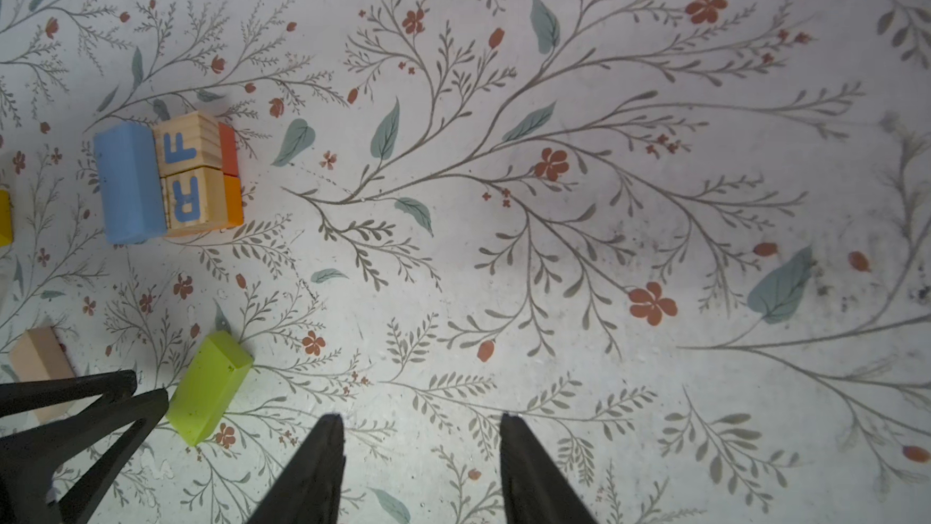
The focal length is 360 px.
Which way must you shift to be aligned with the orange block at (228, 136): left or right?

left

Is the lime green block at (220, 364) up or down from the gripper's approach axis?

down

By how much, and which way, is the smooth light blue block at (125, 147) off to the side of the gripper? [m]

0.161 metres left

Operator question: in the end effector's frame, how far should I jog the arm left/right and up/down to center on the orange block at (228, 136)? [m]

0.119 metres left, then 0.038 metres up

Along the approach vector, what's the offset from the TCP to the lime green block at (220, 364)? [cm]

9.7 centimetres

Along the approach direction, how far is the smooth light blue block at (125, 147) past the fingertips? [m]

0.136 metres

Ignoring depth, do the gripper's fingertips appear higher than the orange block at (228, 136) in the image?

no

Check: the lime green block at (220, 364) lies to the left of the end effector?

yes

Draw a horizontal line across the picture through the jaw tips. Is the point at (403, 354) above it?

yes

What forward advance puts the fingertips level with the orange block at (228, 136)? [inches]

6.5 inches

